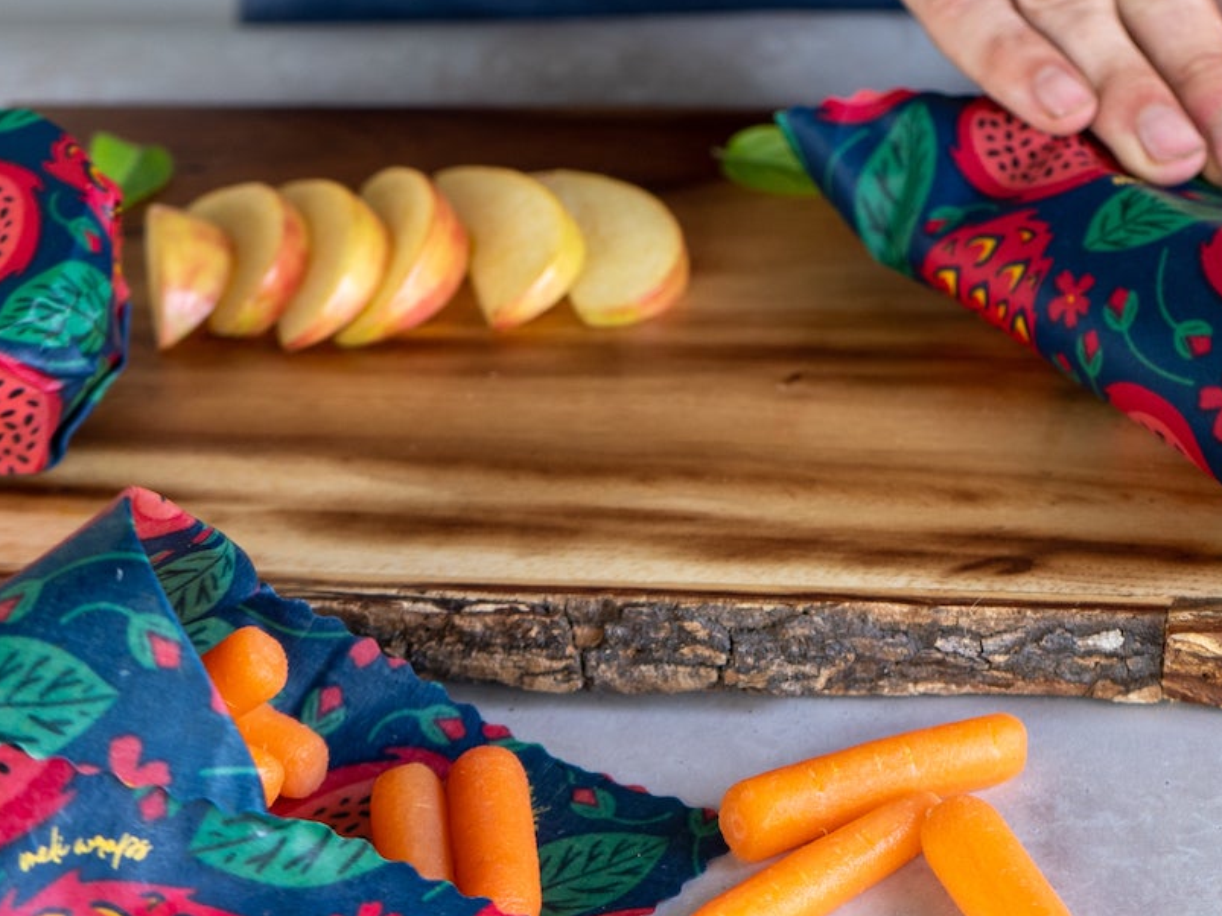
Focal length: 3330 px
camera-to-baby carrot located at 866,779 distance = 61.3 cm
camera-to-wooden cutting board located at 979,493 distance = 67.3 cm
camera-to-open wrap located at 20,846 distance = 54.5 cm
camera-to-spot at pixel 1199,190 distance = 71.5 cm
